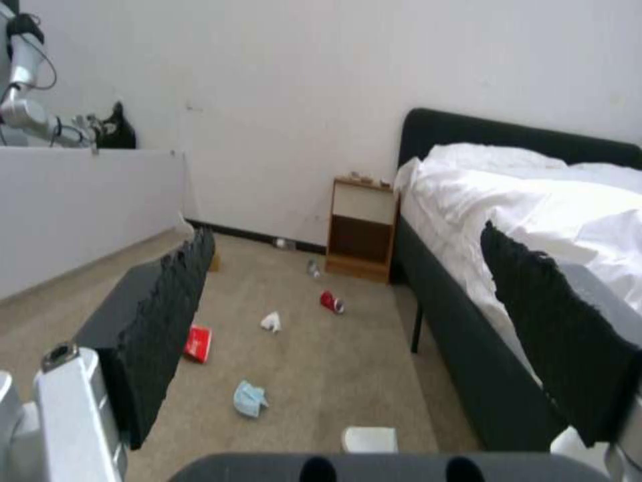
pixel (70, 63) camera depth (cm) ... 231.7
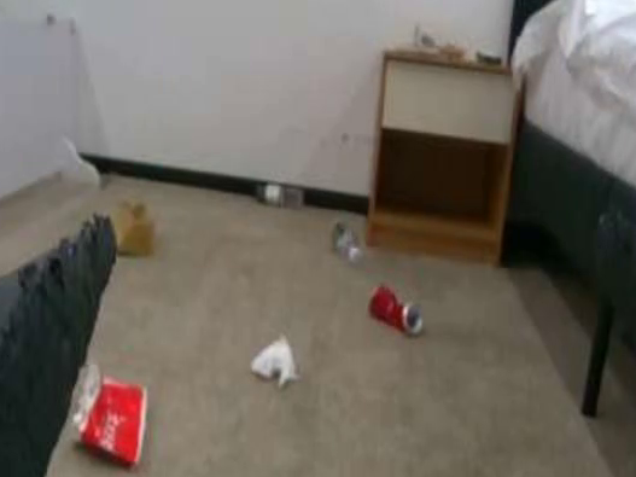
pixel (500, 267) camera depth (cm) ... 170.9
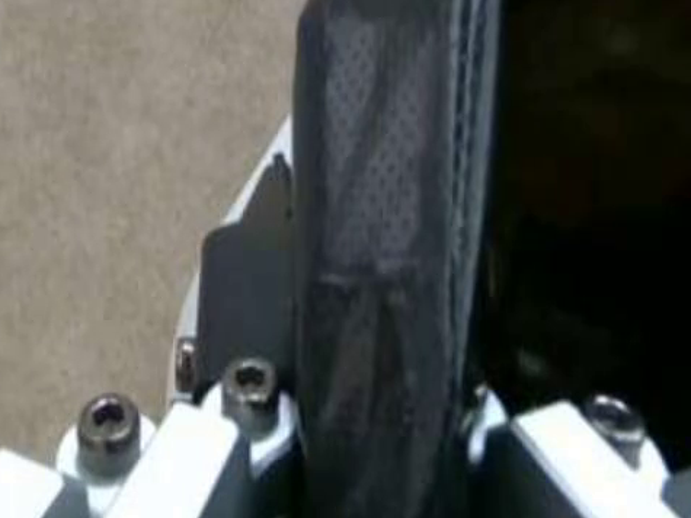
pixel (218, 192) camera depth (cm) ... 58.9
